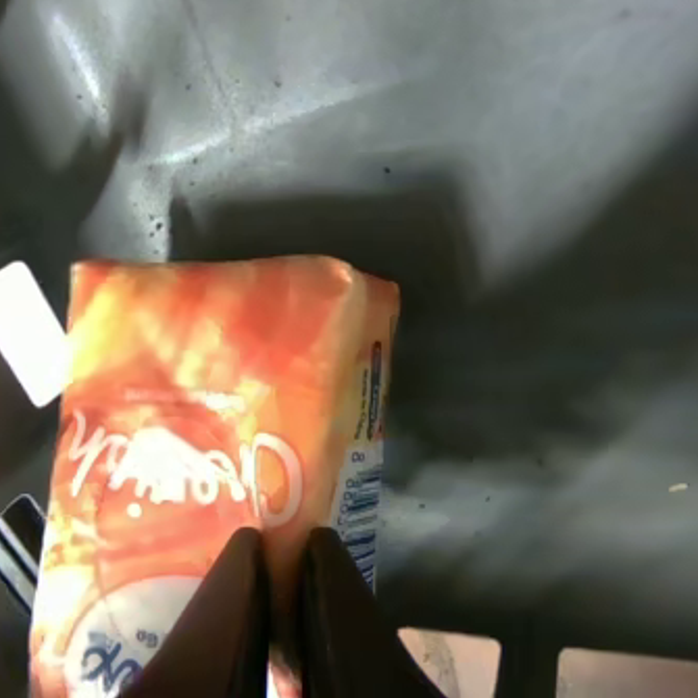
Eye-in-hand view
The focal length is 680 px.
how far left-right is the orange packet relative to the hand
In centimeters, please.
0.8 centimetres to the left

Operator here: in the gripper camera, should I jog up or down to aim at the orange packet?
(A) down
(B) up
B

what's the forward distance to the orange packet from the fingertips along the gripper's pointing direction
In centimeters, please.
0.6 centimetres

